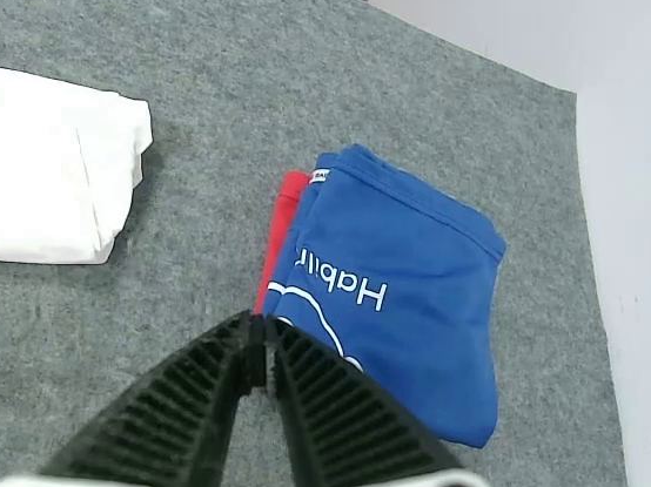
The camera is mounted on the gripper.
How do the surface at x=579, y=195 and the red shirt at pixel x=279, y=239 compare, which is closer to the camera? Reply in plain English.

Of the two, the surface at x=579, y=195 and the red shirt at pixel x=279, y=239, the one nearest the camera is the red shirt at pixel x=279, y=239.

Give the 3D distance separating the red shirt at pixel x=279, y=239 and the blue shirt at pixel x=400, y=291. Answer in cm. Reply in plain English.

A string stretched from the red shirt at pixel x=279, y=239 to the blue shirt at pixel x=400, y=291 would measure 9.6 cm.

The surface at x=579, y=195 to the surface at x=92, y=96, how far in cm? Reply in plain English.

Taking depth into account, the surface at x=579, y=195 and the surface at x=92, y=96 are 52.1 cm apart.

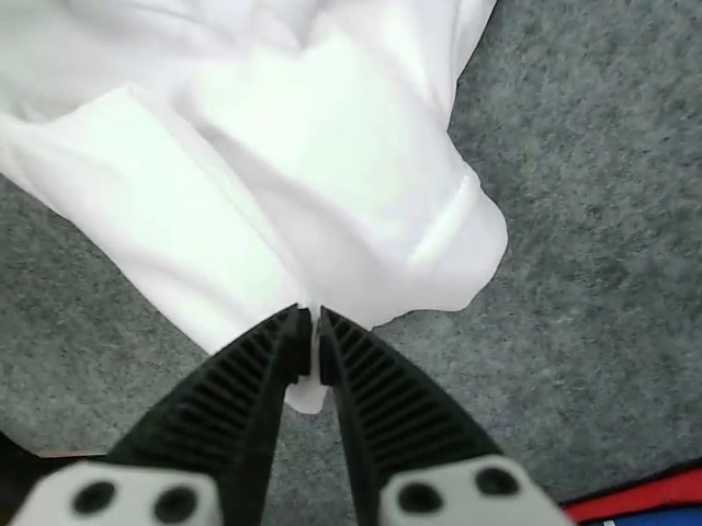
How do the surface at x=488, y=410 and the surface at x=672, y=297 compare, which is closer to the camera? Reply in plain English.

Of the two, the surface at x=488, y=410 and the surface at x=672, y=297, the one nearest the camera is the surface at x=672, y=297.

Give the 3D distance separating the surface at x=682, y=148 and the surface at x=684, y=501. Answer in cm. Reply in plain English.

A string stretched from the surface at x=682, y=148 to the surface at x=684, y=501 would measure 18.2 cm.

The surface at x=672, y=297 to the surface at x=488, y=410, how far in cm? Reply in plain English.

Taking depth into account, the surface at x=672, y=297 and the surface at x=488, y=410 are 9.7 cm apart.

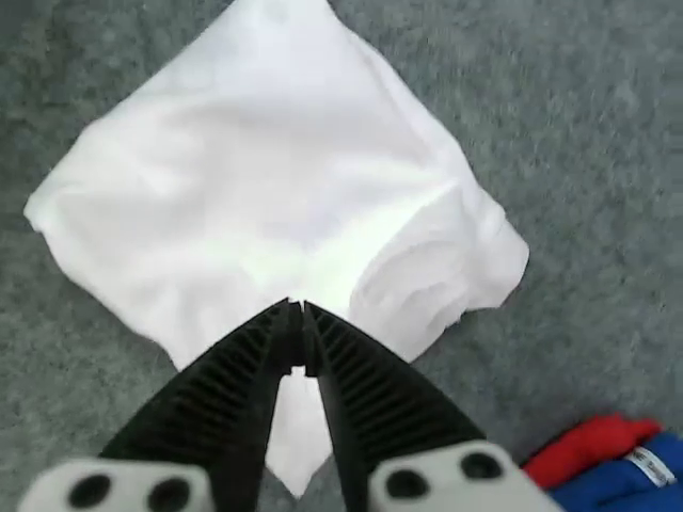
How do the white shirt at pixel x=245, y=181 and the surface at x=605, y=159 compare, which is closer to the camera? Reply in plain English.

Of the two, the white shirt at pixel x=245, y=181 and the surface at x=605, y=159, the one nearest the camera is the white shirt at pixel x=245, y=181.

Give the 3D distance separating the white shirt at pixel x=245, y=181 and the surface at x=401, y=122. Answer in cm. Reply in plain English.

A string stretched from the white shirt at pixel x=245, y=181 to the surface at x=401, y=122 would measure 7.6 cm.

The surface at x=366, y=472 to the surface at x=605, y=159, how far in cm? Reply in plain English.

Taking depth into account, the surface at x=366, y=472 and the surface at x=605, y=159 are 24.9 cm apart.

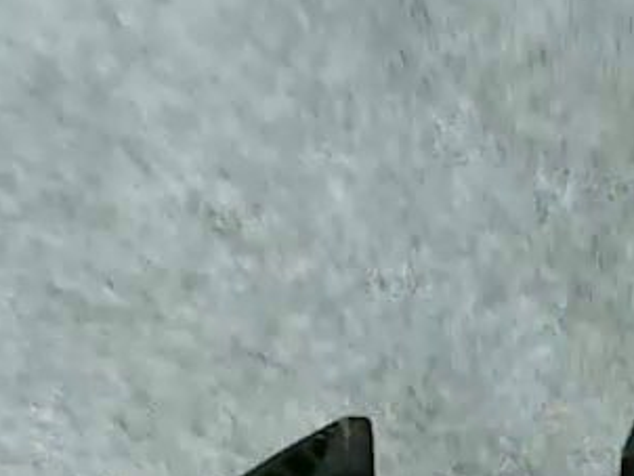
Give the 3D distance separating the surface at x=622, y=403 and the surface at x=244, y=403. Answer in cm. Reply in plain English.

A string stretched from the surface at x=622, y=403 to the surface at x=244, y=403 would measure 9.0 cm.

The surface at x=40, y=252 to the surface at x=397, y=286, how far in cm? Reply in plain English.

Taking depth into account, the surface at x=40, y=252 and the surface at x=397, y=286 are 8.2 cm apart.

